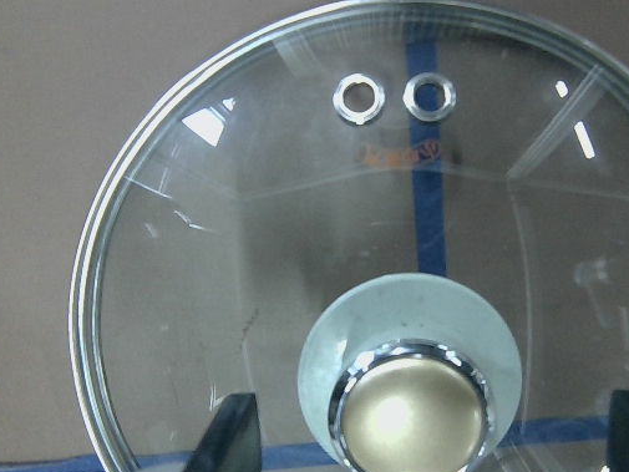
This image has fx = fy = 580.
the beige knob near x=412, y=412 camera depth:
0.147 meters
